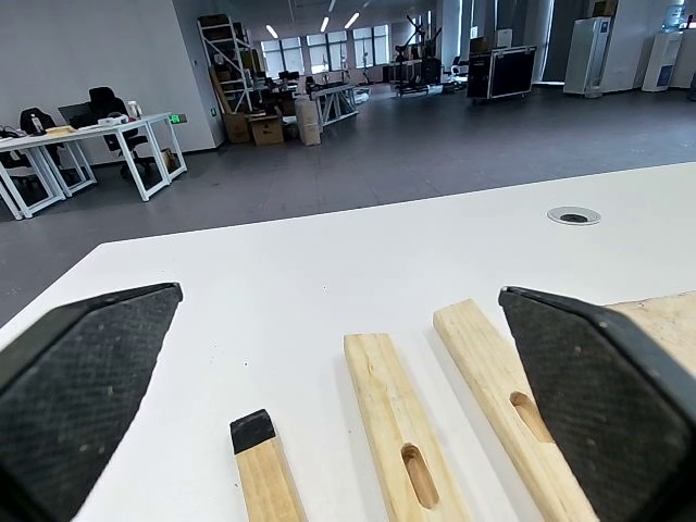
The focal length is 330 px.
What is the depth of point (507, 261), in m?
0.360
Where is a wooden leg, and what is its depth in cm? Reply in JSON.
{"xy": [272, 497], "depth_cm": 17.4}
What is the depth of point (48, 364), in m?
0.053
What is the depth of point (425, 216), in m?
0.479
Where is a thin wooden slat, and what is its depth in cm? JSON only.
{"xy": [419, 486], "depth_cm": 17.0}
